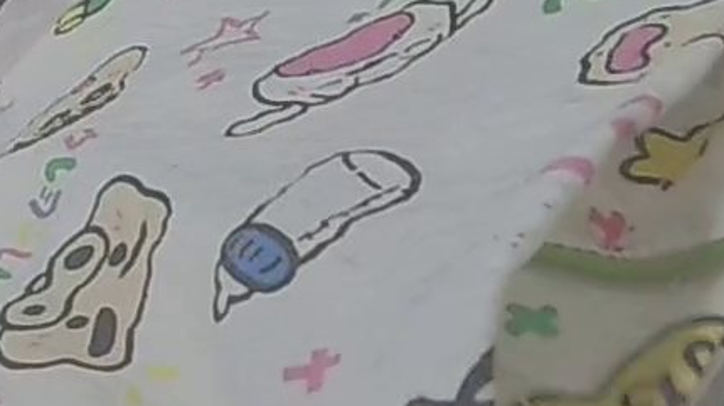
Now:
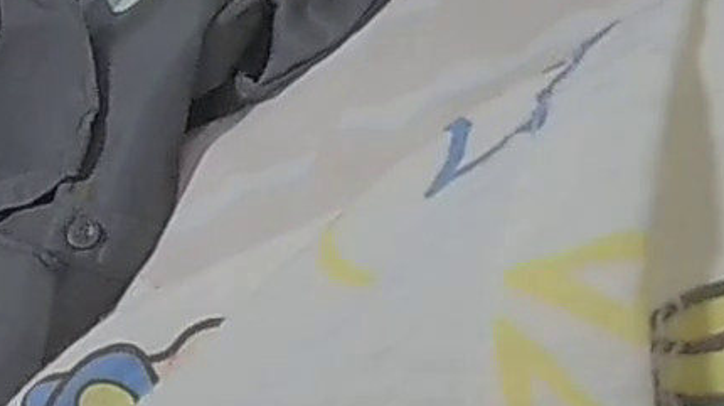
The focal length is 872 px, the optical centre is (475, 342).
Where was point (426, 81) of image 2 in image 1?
out of view
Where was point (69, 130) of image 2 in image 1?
out of view
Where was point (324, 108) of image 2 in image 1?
out of view
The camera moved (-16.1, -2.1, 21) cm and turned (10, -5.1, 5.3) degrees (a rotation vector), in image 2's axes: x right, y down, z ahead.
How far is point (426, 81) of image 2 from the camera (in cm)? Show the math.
Match in image 1: out of view, so can't triangulate
Depth by eye ≈ 25.7 cm
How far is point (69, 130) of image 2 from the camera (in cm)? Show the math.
Match in image 1: out of view, so can't triangulate
Depth by eye ≈ 34.1 cm
